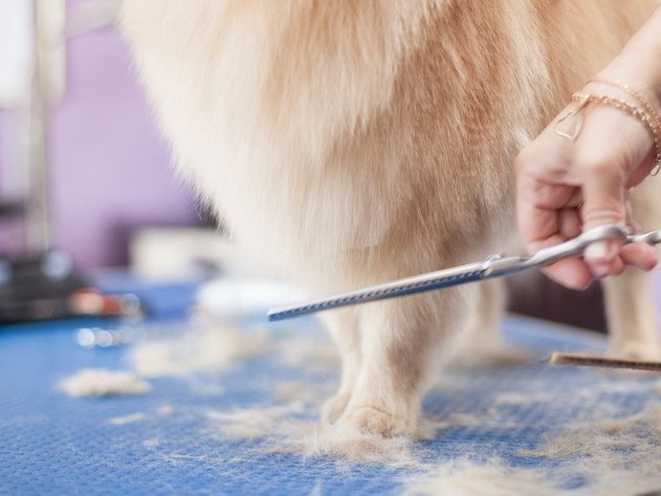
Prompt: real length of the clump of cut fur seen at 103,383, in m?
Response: Measured along its longest side, the clump of cut fur seen at 103,383 is about 0.059 metres.

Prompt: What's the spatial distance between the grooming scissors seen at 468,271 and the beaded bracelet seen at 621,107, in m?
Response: The estimated distance from the beaded bracelet seen at 621,107 to the grooming scissors seen at 468,271 is 0.105 metres.

